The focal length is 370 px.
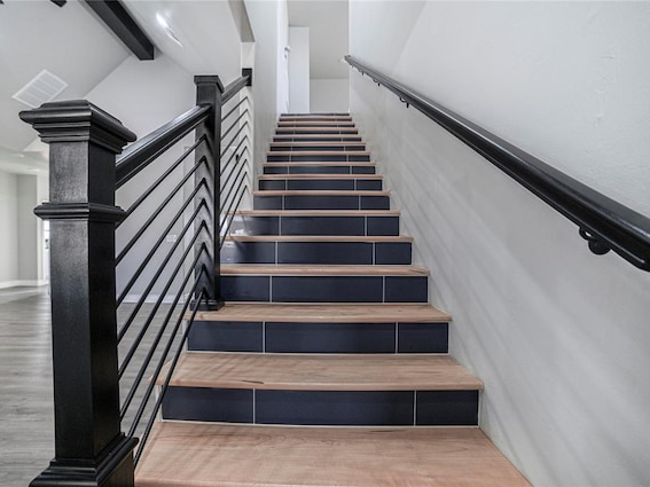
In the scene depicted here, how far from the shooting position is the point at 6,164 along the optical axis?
7136 mm

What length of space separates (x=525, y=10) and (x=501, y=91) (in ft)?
0.67

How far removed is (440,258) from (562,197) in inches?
38.0

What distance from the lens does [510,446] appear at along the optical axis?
42.7 inches

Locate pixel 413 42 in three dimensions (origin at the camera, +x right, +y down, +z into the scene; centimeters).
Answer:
(47, -108, 202)

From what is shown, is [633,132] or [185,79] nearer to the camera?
[633,132]

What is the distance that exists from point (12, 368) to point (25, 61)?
380 centimetres

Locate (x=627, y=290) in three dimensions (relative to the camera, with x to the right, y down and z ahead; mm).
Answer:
(566, 88, 719)

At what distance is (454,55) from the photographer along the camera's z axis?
1.49m

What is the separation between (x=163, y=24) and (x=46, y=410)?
436cm

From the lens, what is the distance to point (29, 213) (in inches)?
326

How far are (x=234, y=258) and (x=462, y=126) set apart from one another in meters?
1.41

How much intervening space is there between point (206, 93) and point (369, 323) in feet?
3.94

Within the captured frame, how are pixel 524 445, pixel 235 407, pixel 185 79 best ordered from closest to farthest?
pixel 524 445, pixel 235 407, pixel 185 79

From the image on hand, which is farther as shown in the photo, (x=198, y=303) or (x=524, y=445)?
(x=198, y=303)

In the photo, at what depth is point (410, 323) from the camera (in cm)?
154

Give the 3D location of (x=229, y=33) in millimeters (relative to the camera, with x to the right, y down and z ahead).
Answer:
(-906, -1986, 3474)

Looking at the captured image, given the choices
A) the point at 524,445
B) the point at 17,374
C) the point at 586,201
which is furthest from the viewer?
the point at 17,374

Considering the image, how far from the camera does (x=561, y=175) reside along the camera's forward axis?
0.74 metres

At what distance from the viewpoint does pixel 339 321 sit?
4.95 ft

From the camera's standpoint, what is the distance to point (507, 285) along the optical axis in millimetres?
1123

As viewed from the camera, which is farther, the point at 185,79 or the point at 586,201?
the point at 185,79

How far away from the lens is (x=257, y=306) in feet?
5.61
